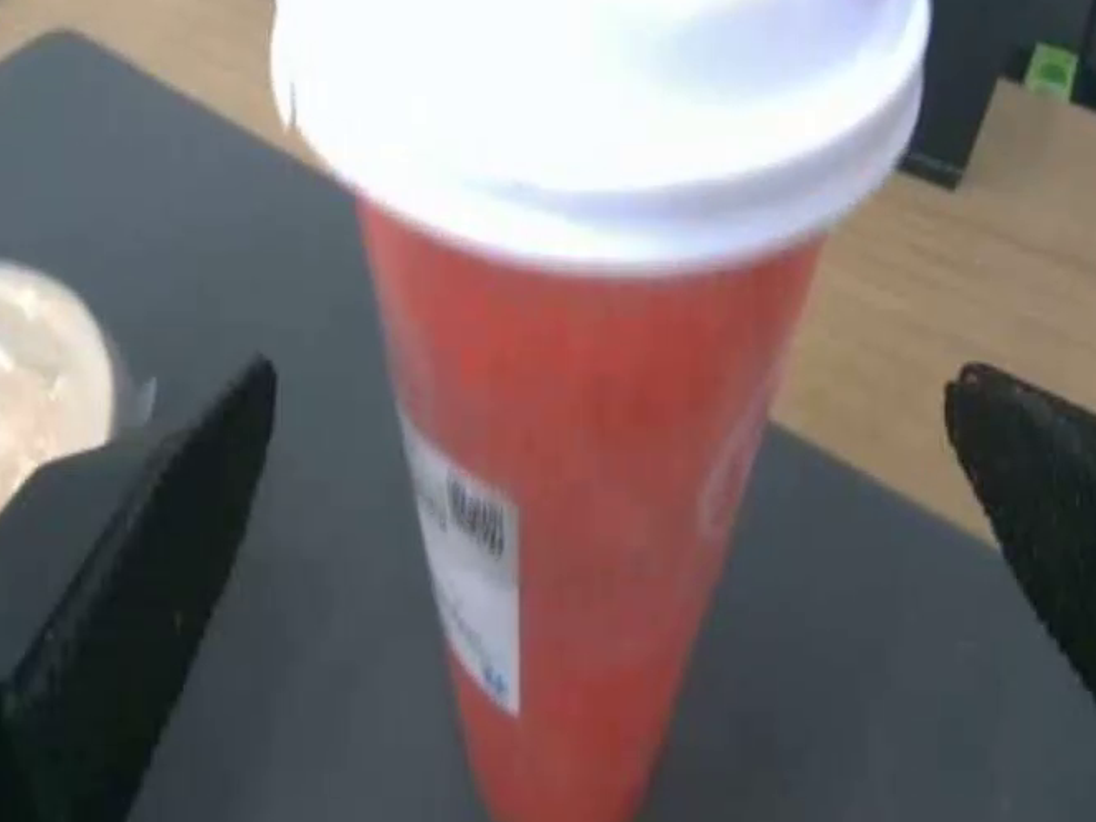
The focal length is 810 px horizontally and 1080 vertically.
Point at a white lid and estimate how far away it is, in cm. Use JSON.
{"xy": [637, 66], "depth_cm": 8.1}
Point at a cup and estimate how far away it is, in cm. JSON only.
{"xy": [604, 124], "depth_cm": 8.0}
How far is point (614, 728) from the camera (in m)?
0.172
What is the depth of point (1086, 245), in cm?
37.7
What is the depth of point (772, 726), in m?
0.243
